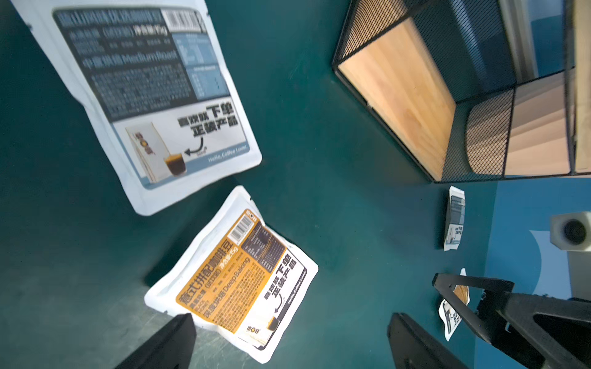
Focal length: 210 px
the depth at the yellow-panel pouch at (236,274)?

roughly 16.4 cm

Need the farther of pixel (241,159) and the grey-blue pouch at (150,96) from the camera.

pixel (241,159)

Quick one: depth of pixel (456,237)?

roughly 43.6 cm

